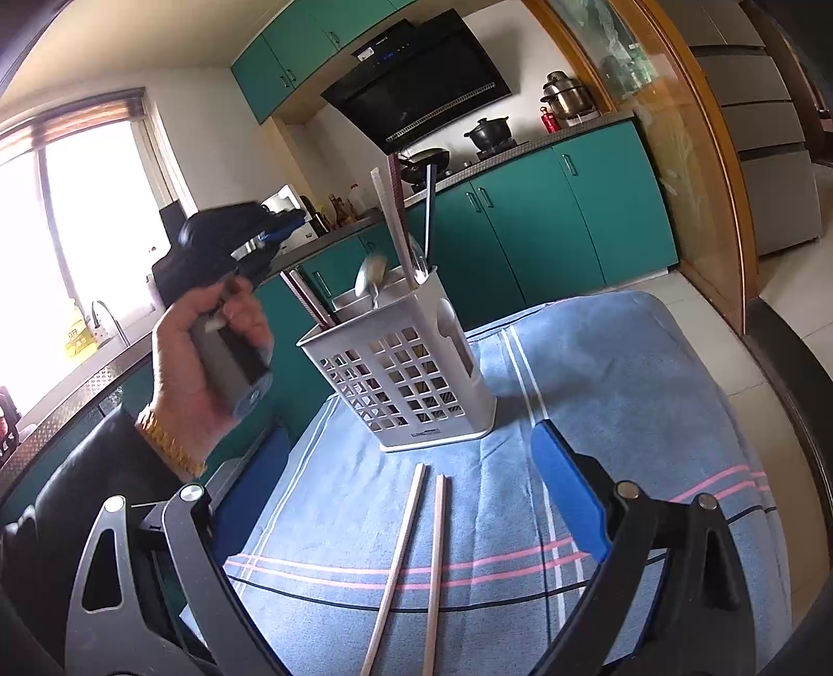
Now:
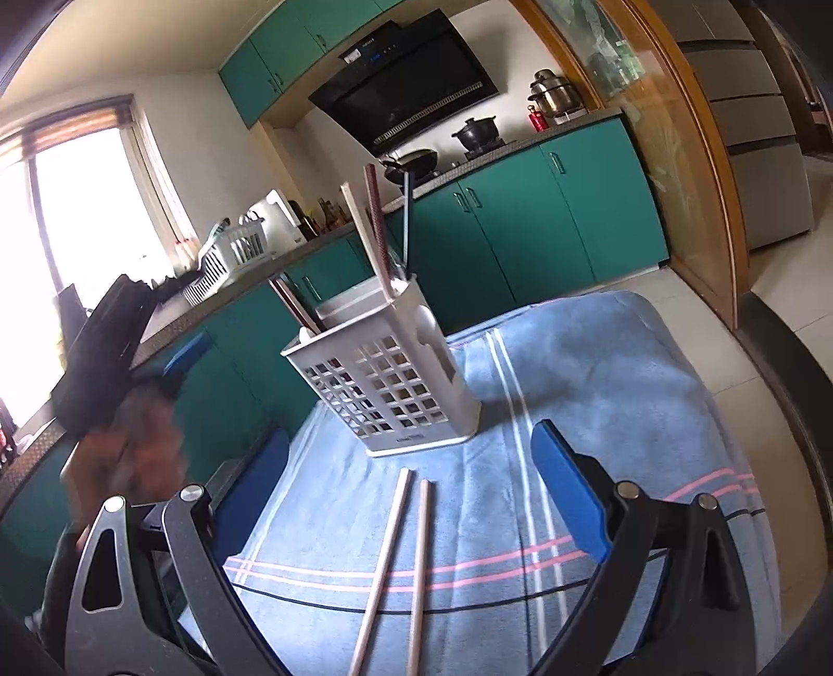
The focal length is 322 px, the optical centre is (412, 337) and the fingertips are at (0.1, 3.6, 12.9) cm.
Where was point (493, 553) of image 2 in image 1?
[512, 549]
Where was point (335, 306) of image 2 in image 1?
[352, 297]
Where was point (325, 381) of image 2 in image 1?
[341, 373]
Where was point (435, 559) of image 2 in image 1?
[452, 556]
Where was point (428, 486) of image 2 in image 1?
[444, 481]
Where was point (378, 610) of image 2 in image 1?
[392, 608]
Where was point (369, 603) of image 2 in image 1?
[383, 600]
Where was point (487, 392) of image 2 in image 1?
[502, 388]
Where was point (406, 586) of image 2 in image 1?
[422, 583]
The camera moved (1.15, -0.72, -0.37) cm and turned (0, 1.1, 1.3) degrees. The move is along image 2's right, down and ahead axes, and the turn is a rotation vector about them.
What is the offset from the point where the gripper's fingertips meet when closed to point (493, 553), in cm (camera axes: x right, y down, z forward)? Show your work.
Same point in image 1: (512, 549)
Lens distortion: too large to triangulate
Depth by eye ≈ 18.0 cm
Right of the camera ≈ 5.6 cm
Down from the camera ≈ 14.9 cm
From the fingertips = (right, down, depth) - fingertips = (5.6, 14.9, 18.0) - (0.1, 3.6, 12.9) = (5.5, 11.3, 5.1) cm
Between the fingers? no
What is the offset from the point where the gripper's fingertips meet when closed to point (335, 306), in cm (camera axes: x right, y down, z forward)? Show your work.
Same point in image 1: (352, 297)
Lens distortion: small
Corrected for the turn = (352, 297) rotated by (0, -1.1, -1.3) degrees = (345, 298)
Parallax in x = 345 - 335 = 10 px
Pixels from centre = 345 - 412 = -67 px
Depth = (focal length × move right - pixels from centre × move ahead) / parallax = (322 × 1.15 - (-67) × (-0.37)) / 10 = (370.3 - 24.79) / 10 = 345.51 / 10 = 34.6 cm
Right of the camera ≈ -8.4 cm
Down from the camera ≈ -3.5 cm
From the fingertips = (right, down, depth) - fingertips = (-8.4, -3.5, 34.6) - (0.1, 3.6, 12.9) = (-8.5, -7.1, 21.7) cm
Between the fingers? no
